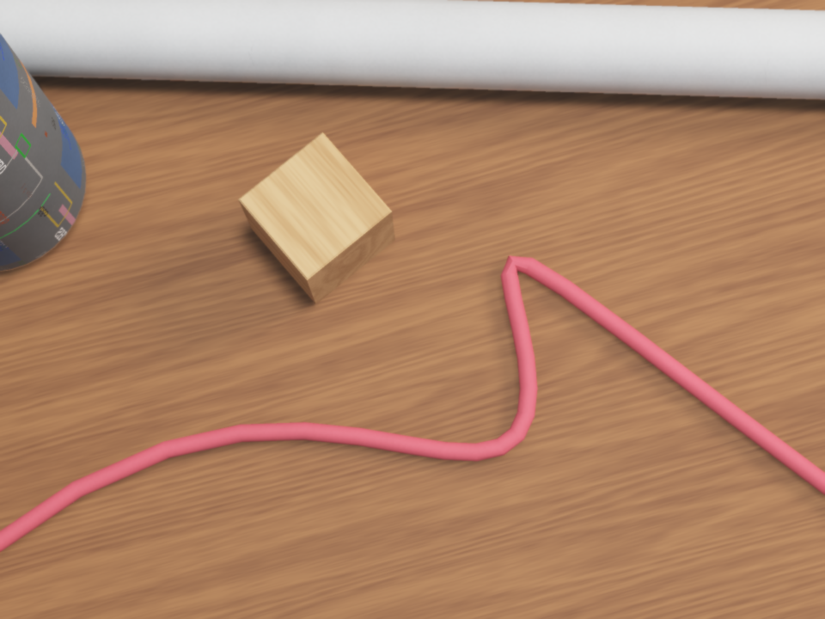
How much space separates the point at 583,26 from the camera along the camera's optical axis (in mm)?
415

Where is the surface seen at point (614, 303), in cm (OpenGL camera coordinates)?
(5.8, 0.2, -42.3)

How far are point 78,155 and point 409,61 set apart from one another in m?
0.10

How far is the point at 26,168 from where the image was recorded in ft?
1.24

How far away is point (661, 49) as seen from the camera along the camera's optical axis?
0.41m

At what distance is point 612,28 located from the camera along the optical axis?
41.4 centimetres

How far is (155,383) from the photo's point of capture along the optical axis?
42.1 centimetres

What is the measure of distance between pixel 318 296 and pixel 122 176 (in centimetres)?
7.0

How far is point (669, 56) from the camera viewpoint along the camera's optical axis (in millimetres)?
414

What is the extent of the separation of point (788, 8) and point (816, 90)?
36 millimetres

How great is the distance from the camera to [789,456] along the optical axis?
40.8 centimetres

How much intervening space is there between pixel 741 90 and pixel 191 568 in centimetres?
20.4

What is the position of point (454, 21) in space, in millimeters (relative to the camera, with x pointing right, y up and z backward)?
(12, 80, -416)

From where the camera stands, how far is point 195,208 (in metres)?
0.43

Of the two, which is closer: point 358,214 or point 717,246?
point 358,214
